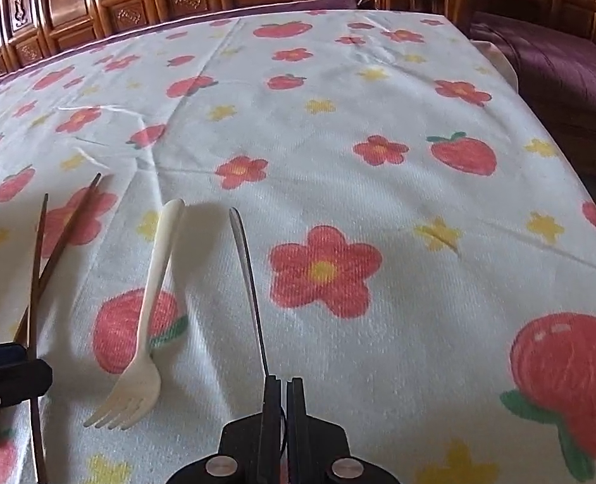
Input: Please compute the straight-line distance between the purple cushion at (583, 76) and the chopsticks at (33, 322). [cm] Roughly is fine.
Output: ~94 cm.
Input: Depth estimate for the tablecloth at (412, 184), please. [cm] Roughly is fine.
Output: ~23 cm.
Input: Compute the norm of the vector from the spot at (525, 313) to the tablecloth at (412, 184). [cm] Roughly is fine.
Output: ~10 cm.
